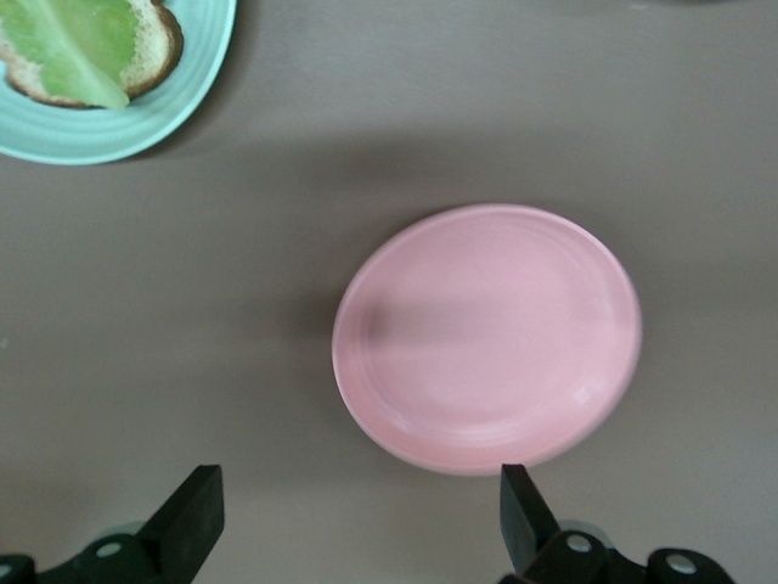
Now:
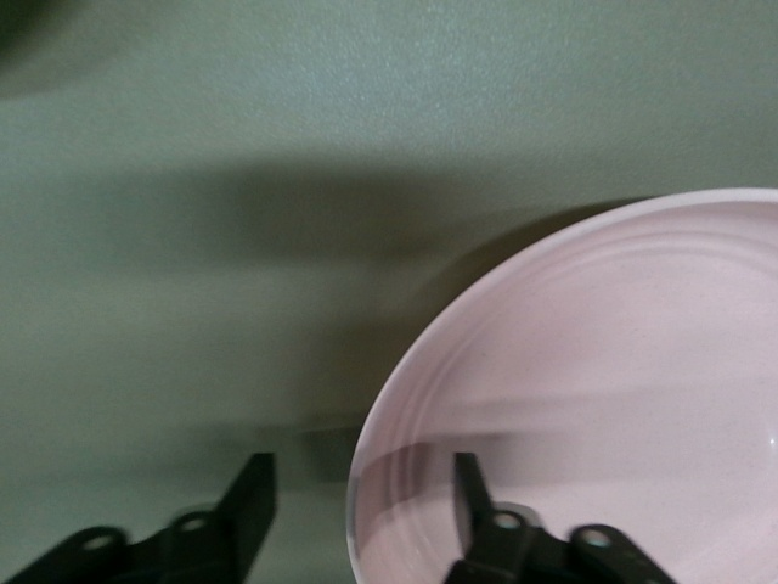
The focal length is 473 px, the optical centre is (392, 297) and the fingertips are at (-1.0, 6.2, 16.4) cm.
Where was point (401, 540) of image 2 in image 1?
[359, 368]
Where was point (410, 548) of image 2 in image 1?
[364, 374]
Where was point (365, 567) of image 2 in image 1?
[341, 378]
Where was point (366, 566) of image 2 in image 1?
[342, 378]
